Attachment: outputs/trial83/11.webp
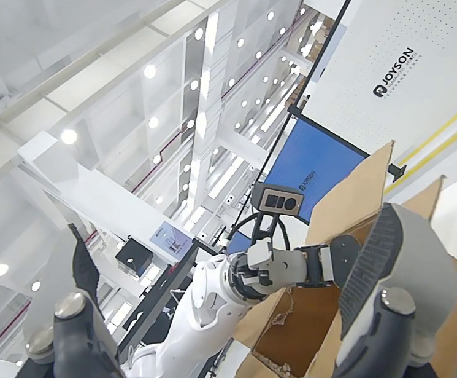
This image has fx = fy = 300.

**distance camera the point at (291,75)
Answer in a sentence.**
The z-distance from the camera to the point at (291,75) is 7.47 meters.

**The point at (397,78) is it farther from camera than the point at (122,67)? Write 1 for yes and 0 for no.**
0

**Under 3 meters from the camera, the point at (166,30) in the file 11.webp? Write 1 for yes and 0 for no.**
0

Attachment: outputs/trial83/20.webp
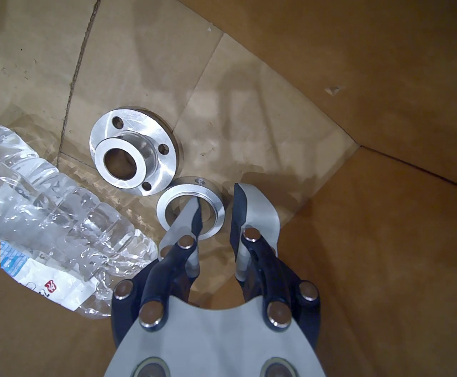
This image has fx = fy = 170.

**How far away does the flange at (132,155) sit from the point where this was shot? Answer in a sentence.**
From the look of it, the flange at (132,155) is 0.10 meters from the camera.

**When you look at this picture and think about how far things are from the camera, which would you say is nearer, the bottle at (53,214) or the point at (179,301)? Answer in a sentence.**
When the bottle at (53,214) and the point at (179,301) are compared by distance to the camera, the closer is the point at (179,301).

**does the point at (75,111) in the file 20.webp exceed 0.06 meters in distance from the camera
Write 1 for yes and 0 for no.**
1

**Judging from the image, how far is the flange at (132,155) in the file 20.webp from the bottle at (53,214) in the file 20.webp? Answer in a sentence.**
Taking depth into account, the flange at (132,155) in the file 20.webp and the bottle at (53,214) in the file 20.webp are 0.06 meters apart.

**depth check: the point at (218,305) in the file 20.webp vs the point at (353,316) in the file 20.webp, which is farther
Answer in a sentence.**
Of the two, the point at (218,305) in the file 20.webp and the point at (353,316) in the file 20.webp, the farther is the point at (218,305) in the file 20.webp.

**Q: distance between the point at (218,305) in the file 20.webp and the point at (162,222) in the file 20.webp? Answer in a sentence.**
The distance separating the point at (218,305) in the file 20.webp and the point at (162,222) in the file 20.webp is roughly 0.11 meters.

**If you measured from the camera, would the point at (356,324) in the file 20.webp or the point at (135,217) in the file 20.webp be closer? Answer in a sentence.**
Weighing the point at (356,324) in the file 20.webp against the point at (135,217) in the file 20.webp for camera distance, the nearer is the point at (356,324) in the file 20.webp.

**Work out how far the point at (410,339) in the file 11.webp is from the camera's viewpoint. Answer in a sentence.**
Measured from the camera, the point at (410,339) in the file 11.webp is 0.07 meters away.

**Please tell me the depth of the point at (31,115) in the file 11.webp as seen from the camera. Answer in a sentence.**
The photo places the point at (31,115) in the file 11.webp at a depth of 3.85 meters.

